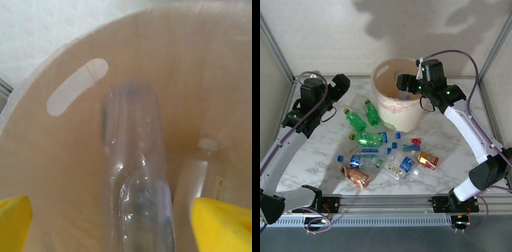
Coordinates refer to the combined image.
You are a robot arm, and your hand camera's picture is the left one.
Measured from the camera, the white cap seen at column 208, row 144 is 33.8 cm away.
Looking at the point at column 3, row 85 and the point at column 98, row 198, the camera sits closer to the point at column 98, row 198.
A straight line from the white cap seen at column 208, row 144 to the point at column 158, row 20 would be 21.7 cm long.
